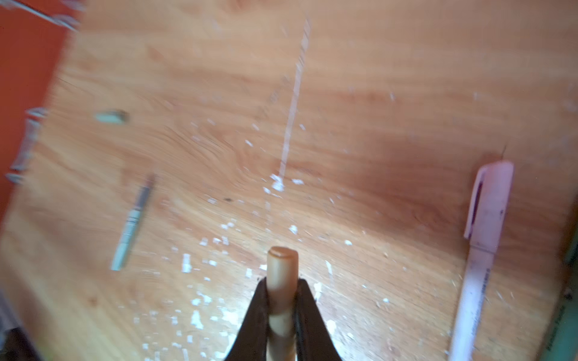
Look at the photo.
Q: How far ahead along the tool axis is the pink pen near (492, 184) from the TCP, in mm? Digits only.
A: 57
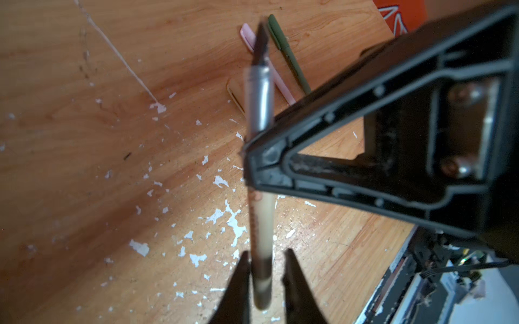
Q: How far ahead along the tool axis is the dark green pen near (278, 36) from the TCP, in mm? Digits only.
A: 282
